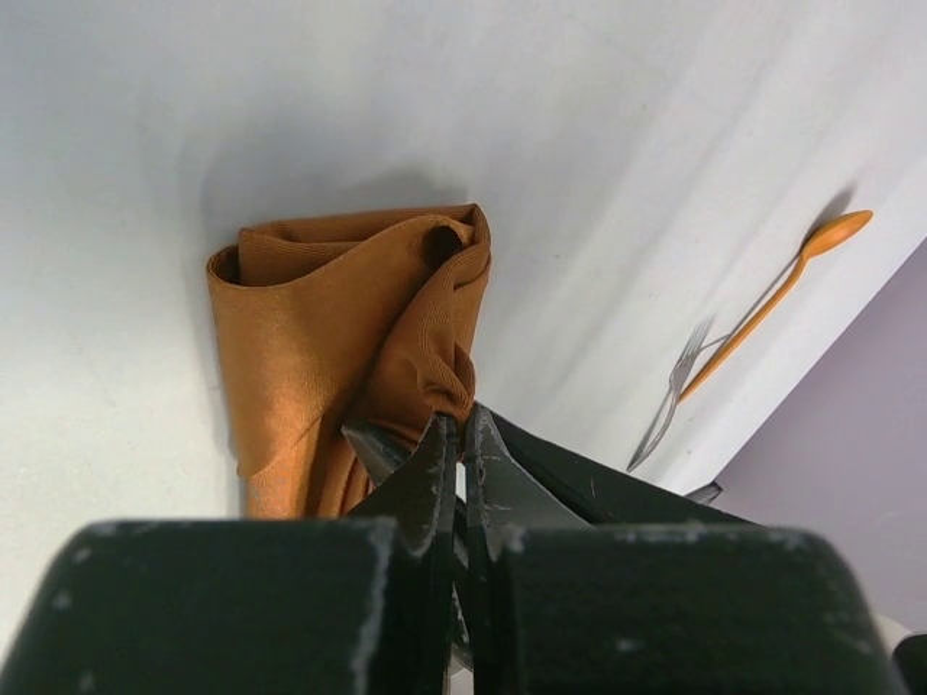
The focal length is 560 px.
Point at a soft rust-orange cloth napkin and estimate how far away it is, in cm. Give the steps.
Location: (345, 312)
Opposite edges: (223, 377), (468, 352)
Size in the image = √((468 - 223)² + (377 - 352)²) = 246 px
Physical size ≈ 6.7 cm
Depth = focal length · physical size / size in the image = 560 · 6.7 / 246 = 15.3 cm
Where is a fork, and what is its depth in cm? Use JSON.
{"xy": [693, 348], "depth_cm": 36.9}
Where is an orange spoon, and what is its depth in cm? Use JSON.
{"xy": [837, 230], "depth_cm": 35.5}
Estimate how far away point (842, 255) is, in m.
0.434
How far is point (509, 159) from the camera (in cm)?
17.1
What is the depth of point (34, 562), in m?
0.161
